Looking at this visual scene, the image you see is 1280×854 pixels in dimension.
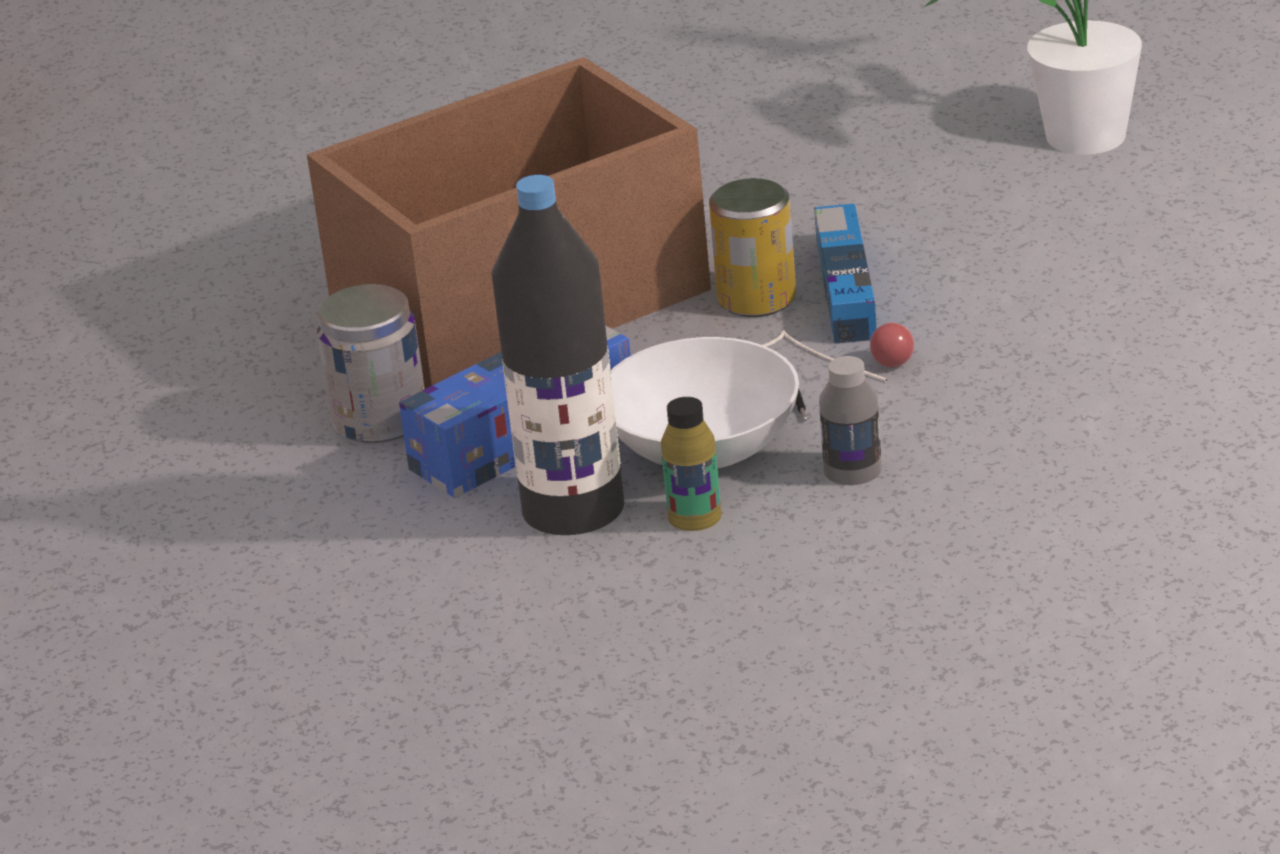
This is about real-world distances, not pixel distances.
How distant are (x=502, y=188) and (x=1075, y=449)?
2.154 ft

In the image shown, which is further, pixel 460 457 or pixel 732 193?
pixel 732 193

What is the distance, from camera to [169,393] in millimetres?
3011

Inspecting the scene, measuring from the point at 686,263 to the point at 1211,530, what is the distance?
0.613 m

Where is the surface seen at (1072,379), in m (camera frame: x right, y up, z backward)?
(0.382, 0.042, -2.895)

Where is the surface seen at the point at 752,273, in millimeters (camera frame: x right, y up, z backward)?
(103, 141, -3006)

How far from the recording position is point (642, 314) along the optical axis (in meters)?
3.053

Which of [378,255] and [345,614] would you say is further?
[378,255]

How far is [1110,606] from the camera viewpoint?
2.604m

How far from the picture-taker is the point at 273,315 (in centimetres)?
311.6

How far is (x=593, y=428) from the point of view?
271.1cm

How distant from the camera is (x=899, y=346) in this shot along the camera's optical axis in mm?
2914

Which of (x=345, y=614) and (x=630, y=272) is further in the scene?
(x=630, y=272)

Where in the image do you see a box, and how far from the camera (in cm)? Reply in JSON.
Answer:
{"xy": [845, 273], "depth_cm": 300.5}

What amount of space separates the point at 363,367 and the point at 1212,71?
40.45 inches

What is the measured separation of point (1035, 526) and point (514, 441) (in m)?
0.438

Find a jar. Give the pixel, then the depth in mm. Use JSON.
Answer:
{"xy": [368, 360], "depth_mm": 2854}

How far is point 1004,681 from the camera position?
2.533 meters

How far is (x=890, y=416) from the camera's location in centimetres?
287.0
